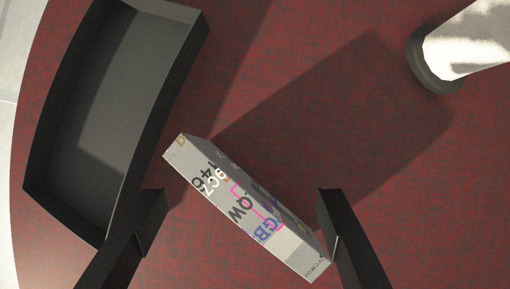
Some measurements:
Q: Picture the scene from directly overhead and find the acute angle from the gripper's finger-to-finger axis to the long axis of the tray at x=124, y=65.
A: 66°
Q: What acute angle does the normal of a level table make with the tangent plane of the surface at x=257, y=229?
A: 90°
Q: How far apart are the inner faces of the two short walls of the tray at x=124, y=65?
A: 264 millimeters
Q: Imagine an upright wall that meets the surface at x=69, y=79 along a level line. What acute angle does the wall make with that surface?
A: 0°
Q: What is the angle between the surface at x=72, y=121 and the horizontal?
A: 0°
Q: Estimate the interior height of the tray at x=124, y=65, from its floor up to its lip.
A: 42 millimeters
